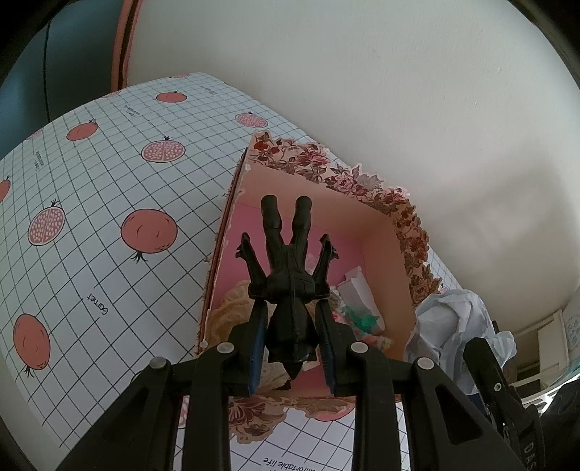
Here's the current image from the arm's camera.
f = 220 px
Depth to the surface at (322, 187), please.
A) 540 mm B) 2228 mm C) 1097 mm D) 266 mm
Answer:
D
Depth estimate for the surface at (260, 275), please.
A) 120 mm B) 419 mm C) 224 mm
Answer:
A
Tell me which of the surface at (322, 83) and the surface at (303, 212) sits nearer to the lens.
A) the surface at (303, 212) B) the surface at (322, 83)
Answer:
A
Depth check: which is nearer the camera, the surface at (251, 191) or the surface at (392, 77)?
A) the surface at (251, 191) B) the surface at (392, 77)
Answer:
A
